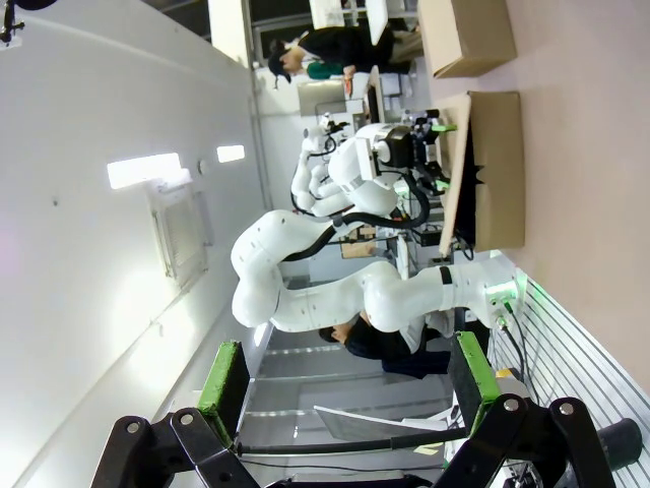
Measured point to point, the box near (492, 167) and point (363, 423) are seventy-two centimetres apart.
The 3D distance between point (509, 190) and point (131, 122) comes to two hundred sixty-four centimetres.
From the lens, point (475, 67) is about fifty centimetres away.
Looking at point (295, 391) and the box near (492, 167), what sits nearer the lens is the box near (492, 167).
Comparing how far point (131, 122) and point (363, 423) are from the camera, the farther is point (131, 122).
